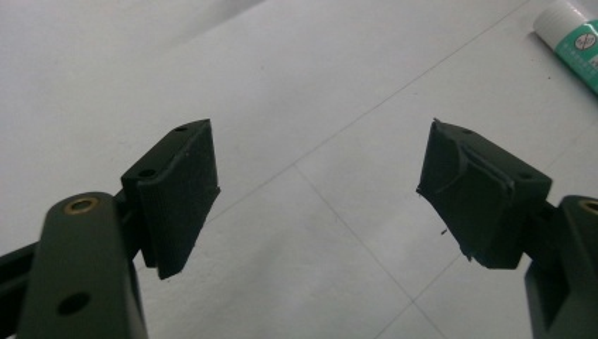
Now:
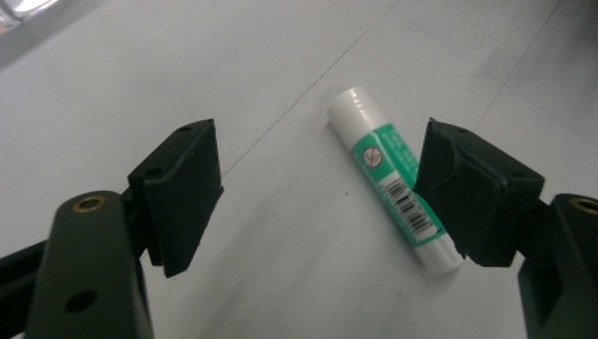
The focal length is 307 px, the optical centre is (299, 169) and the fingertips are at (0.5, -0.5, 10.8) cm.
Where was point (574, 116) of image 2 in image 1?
out of view
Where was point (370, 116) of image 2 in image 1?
[583, 14]
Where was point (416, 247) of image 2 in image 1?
out of view
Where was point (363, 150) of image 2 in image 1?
[574, 38]
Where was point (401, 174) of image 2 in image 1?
out of view
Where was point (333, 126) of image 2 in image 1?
[537, 34]
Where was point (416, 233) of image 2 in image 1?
out of view
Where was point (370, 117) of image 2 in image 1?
[584, 14]
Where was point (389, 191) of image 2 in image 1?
out of view
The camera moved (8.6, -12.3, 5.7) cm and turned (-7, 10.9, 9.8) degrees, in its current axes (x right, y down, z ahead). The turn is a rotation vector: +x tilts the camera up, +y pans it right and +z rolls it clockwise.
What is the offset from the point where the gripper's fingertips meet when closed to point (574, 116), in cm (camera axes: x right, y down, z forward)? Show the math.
In image 1: out of view, so can't triangulate
Estimated depth ≈ 19.8 cm
Right of the camera ≈ 18.0 cm
Down from the camera ≈ -3.5 cm
Offset = (right, down, depth) - fingertips = (18.0, -3.5, 19.8) - (0.5, -0.5, 10.8) = (17.5, -3.0, 9.0) cm
Between the fingers? no
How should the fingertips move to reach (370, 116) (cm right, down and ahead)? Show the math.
In image 1: (583, 14)
Lens distortion: small
Corrected for the turn = (583, 14) rotated by (7, -10.9, -9.8) degrees = (476, -51)
Shift in y = -51 - 116 = -167 px
Pixels from centre = -51 - 169 = -220 px
Depth = (focal length * move down - pixels from centre * move ahead) / shift = (307 * (-12.3) - (-220) * 5.7) / (-167) = (-3776.1 - (-1254)) / (-167) = -2522.1 / (-167) = 15.1 cm
Right of the camera = (x - centre x) * depth / focal length = (370 - 299) * 15.1 / 307 = 3.5 cm
Down from the camera = (y - centre y) * depth / focal length = (116 - 169) * 15.1 / 307 = -2.6 cm
Offset = (right, down, depth) - fingertips = (3.5, -2.6, 15.1) - (0.5, -0.5, 10.8) = (3.0, -2.1, 4.3) cm
Between the fingers? no
